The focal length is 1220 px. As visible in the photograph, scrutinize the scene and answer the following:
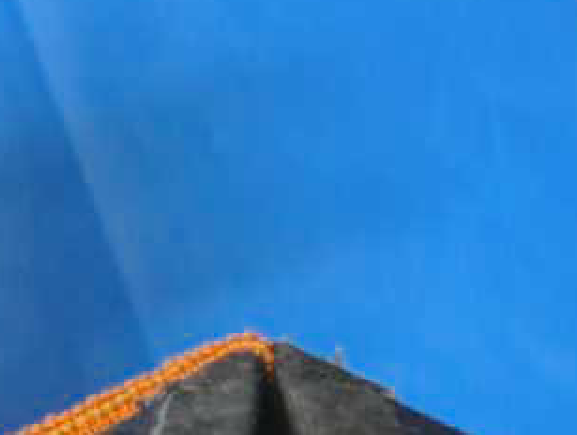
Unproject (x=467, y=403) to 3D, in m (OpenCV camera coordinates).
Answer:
(0.050, 0.052, 0.343)

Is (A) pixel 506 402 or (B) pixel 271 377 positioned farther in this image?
(A) pixel 506 402

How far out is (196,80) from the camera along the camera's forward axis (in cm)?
35.4

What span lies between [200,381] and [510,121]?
0.852ft

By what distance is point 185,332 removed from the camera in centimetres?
32.8

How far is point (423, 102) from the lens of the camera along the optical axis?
0.37m

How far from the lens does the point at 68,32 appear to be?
0.35 metres

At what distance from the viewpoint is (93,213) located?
0.33m

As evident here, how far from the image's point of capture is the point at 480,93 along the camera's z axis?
1.237ft

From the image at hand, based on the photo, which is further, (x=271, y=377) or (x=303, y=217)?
(x=303, y=217)

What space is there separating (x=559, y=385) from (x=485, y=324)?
1.05 inches

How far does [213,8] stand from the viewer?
363mm

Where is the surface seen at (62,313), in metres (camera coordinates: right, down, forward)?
(-0.059, 0.025, 0.317)

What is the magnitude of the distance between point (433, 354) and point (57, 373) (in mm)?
106

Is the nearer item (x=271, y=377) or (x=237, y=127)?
(x=271, y=377)

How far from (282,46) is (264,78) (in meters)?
0.01

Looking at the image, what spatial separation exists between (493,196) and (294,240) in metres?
0.06

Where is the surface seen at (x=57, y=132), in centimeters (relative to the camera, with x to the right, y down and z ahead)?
(-6.3, -2.3, 33.5)

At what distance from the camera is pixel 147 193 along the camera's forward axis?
0.34 m

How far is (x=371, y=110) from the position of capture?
366 mm
